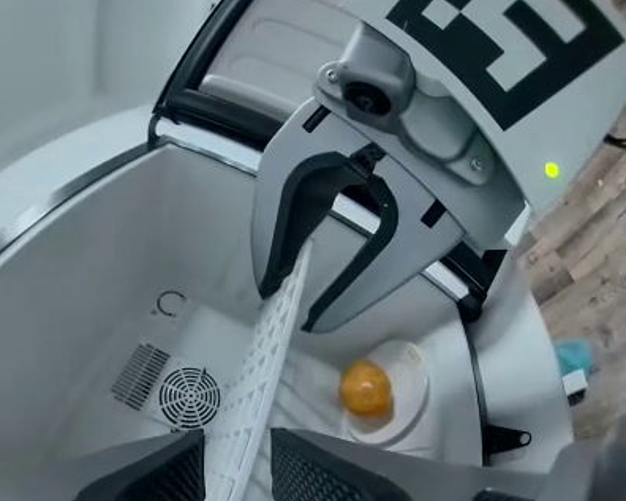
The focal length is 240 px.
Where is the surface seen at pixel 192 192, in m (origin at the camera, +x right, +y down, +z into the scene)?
(-0.132, -0.073, 0.253)

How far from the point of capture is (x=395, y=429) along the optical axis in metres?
0.243

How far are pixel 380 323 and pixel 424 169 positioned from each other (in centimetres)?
25.4

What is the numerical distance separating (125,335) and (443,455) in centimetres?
40.5

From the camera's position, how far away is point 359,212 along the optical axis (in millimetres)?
266

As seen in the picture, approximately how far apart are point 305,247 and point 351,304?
44 mm

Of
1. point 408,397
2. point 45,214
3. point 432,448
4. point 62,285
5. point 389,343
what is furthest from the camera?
point 389,343

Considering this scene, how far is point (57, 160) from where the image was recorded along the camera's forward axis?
576 millimetres

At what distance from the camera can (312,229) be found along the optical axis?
15.0 centimetres

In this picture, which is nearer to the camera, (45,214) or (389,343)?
(45,214)

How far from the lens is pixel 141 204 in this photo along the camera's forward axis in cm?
21.3

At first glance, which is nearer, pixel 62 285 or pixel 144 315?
pixel 62 285

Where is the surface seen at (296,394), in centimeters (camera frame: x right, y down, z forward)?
(-1.4, 20.0, 29.9)

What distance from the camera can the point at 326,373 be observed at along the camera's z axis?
0.341 m

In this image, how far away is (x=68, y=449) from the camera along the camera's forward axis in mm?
105

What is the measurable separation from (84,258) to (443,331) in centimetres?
39.9

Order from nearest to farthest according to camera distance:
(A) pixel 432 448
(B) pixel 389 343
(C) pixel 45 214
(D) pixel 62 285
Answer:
(C) pixel 45 214 → (D) pixel 62 285 → (A) pixel 432 448 → (B) pixel 389 343

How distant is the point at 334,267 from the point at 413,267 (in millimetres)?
175

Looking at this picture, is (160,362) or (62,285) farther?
(160,362)

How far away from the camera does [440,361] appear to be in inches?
10.67

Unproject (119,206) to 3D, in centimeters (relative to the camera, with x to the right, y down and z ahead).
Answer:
(-17.1, -5.1, 17.6)

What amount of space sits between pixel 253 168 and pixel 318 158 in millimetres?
145

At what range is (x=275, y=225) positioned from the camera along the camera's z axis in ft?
0.442
